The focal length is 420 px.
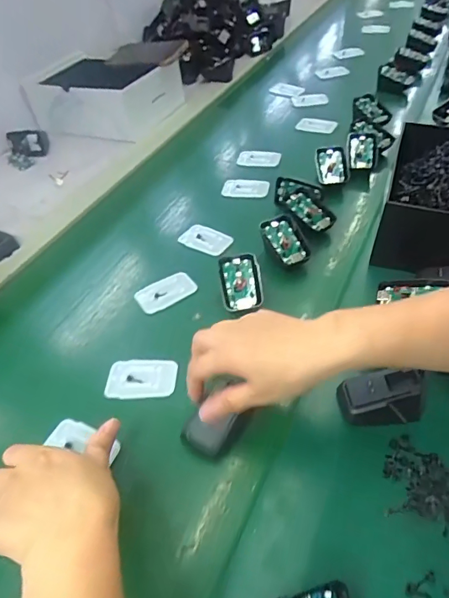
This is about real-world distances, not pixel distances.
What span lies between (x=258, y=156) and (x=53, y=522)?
1.984ft

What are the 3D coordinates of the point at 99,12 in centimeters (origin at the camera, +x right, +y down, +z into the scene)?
(-26.3, -60.3, 92.8)

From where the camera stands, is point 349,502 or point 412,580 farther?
point 349,502

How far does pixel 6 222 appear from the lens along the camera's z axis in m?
0.641

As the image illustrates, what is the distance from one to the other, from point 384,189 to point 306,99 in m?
0.335

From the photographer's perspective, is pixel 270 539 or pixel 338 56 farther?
pixel 338 56

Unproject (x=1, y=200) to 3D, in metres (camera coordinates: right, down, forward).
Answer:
(-0.347, -0.152, 0.667)

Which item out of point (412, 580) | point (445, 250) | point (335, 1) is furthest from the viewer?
point (335, 1)

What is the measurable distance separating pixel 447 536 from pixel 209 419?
0.631 ft

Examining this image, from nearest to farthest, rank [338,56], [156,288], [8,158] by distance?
[156,288] < [8,158] < [338,56]

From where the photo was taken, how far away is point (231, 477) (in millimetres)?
340

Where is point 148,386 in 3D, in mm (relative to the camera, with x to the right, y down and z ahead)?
(-75, 86, 406)

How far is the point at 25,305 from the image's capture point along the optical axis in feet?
1.758

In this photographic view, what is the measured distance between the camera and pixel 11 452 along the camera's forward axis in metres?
0.312

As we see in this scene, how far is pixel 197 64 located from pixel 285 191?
0.516 metres

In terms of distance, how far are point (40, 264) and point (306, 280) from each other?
344 mm

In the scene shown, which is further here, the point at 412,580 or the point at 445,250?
the point at 445,250

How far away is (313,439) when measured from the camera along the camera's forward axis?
1.192 ft

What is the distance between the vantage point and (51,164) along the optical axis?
2.469 ft

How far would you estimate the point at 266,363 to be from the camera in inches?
11.68

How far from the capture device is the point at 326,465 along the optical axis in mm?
336

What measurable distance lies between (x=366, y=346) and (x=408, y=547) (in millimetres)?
152

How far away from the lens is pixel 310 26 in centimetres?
118.5
